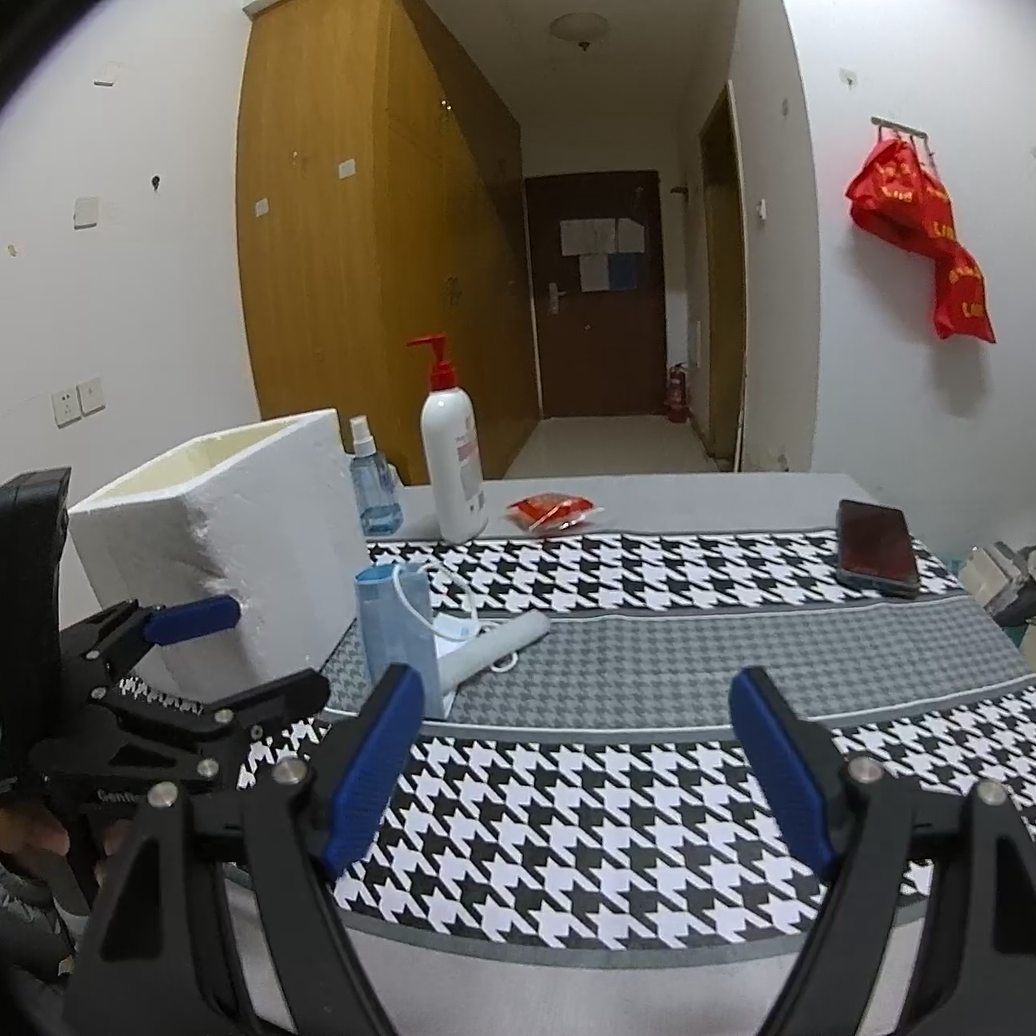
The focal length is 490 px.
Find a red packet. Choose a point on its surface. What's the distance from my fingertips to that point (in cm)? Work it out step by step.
Where the fingertips would meet: at (580, 676), depth ≈ 12.9 cm
Red packet: at (551, 511), depth ≈ 46.4 cm
Forward = object depth − fingertip depth = 46.4 − 12.9 = 33.5 cm
Right of the fingertips ≈ -2.4 cm
Down from the fingertips ≈ -6.6 cm
Straight-line distance = √(forward² + right² + down²) = √(33.5² + (-2.4)² + (-6.6)²) = 34.2 cm
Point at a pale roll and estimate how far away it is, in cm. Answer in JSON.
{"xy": [496, 642], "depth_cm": 31.4}
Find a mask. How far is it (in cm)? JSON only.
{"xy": [404, 630], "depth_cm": 25.5}
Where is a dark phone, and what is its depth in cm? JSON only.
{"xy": [878, 547], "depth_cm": 38.4}
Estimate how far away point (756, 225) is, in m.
1.494
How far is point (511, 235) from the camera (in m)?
2.845
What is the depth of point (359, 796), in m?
0.072
